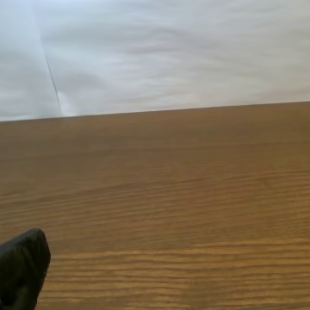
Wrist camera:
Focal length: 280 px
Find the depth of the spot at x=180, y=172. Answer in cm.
That's 42.9 centimeters.
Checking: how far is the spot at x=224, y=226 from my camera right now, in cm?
Somewhere near 32.7 centimeters.
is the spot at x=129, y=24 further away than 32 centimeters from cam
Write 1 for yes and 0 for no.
1
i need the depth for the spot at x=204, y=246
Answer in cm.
Looks like 30.6 centimeters.
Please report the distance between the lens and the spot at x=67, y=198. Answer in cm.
Approximately 40.4 centimeters.
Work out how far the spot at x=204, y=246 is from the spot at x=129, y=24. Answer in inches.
17.1 inches or so.
